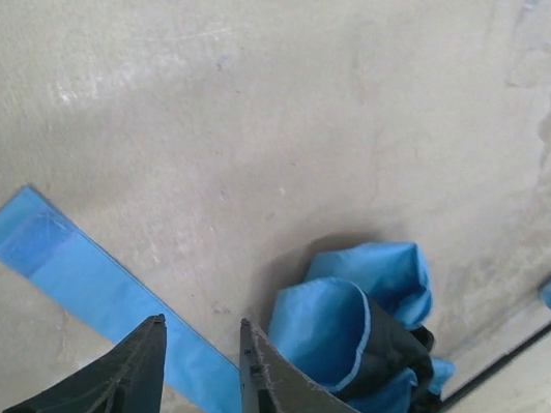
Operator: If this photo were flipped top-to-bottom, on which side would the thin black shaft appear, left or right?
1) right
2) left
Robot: 1) right
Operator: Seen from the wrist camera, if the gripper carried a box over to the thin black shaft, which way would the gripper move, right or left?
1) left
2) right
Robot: 2) right
